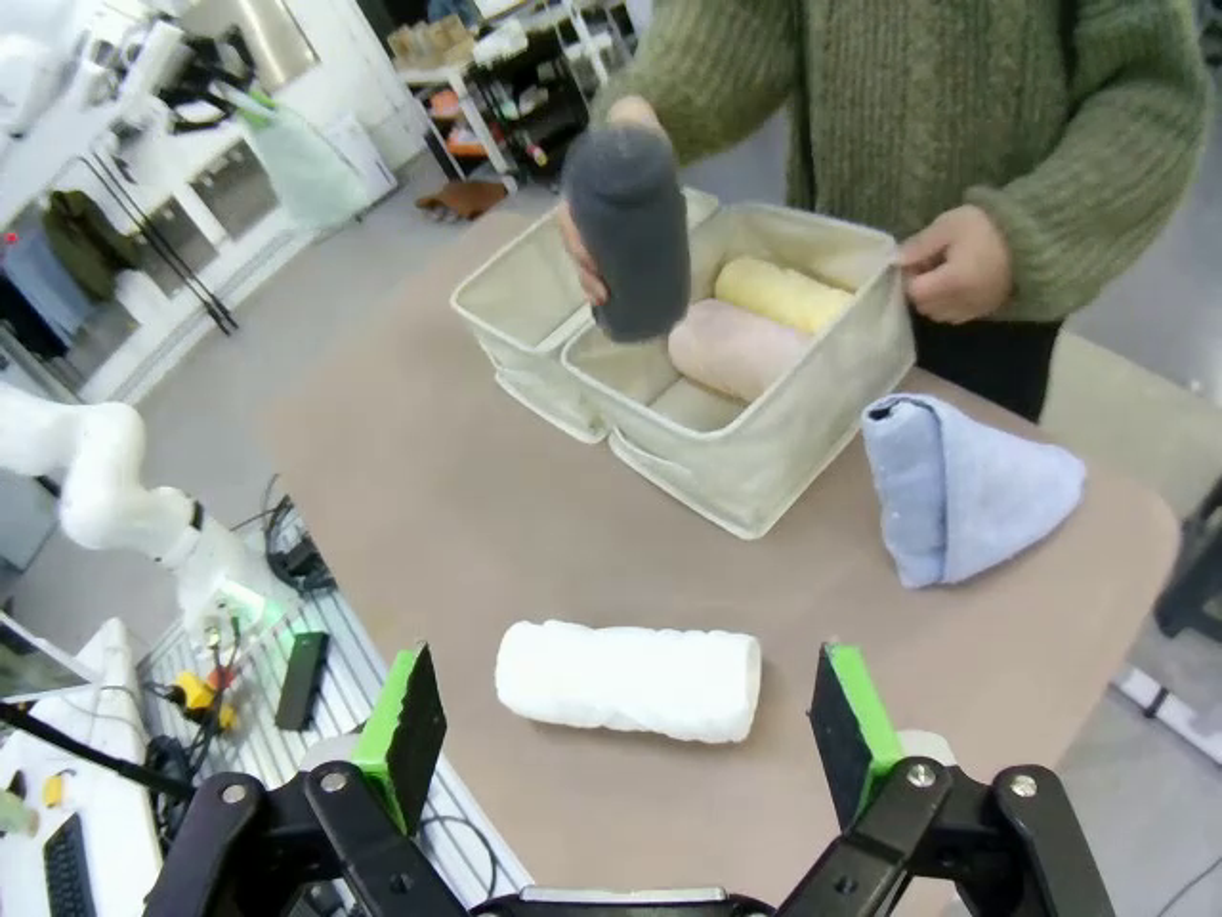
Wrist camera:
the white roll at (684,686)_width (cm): 8.2
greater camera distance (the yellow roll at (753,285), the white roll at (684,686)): yellow roll
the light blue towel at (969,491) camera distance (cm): 44.5
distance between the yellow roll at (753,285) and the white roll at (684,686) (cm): 42.3
